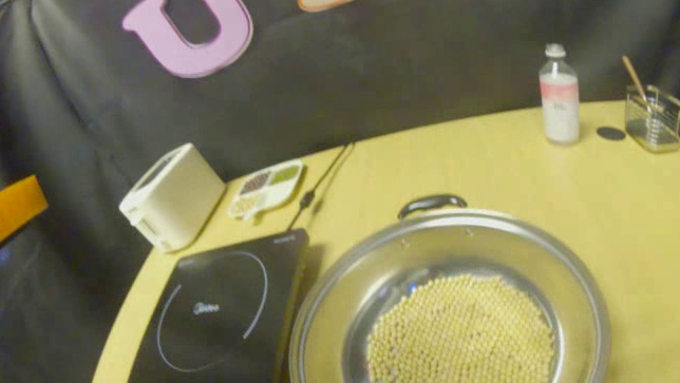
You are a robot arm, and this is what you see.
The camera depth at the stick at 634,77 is 388 mm.
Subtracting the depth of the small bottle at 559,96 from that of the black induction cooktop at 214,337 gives -84 mm.
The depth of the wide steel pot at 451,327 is 274 mm.
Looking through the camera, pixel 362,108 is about 675 mm away.
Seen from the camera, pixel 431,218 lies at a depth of 316 mm.
